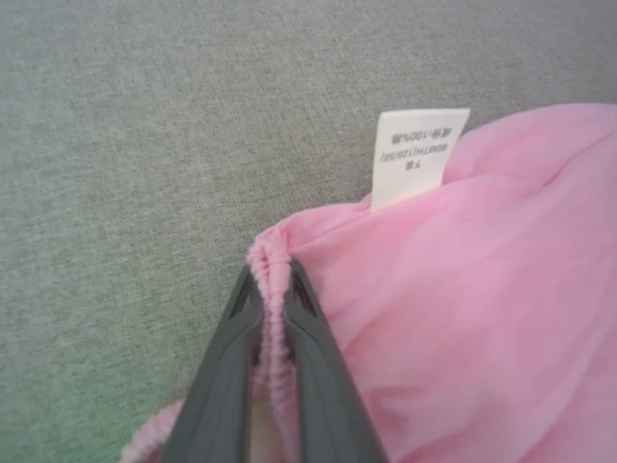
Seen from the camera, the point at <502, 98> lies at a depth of 16.3 cm.
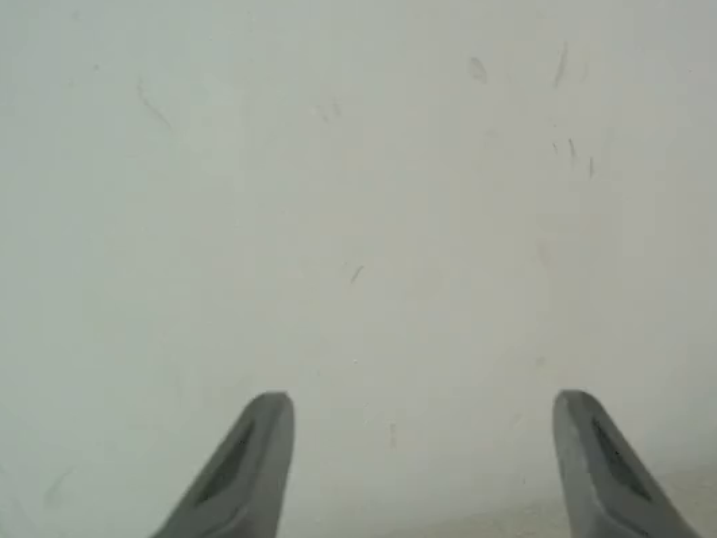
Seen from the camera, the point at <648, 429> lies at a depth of 55.9 cm.
